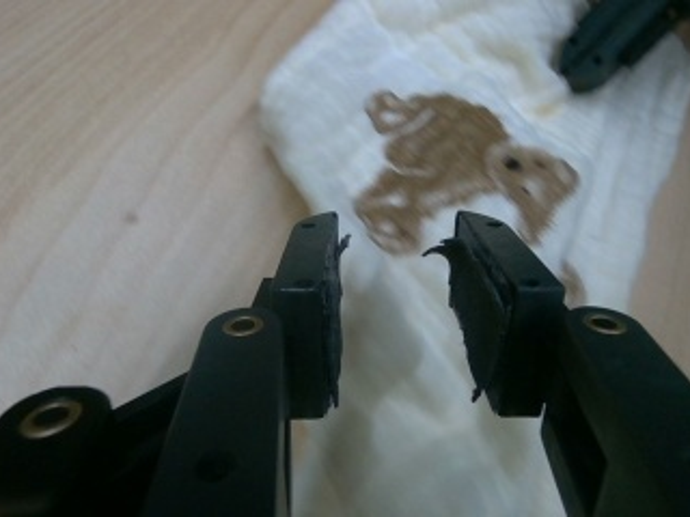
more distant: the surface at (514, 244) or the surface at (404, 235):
The surface at (404, 235)
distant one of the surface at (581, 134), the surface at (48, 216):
The surface at (581, 134)
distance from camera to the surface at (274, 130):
6.3in
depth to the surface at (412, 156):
6.3in
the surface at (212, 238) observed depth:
5.8in
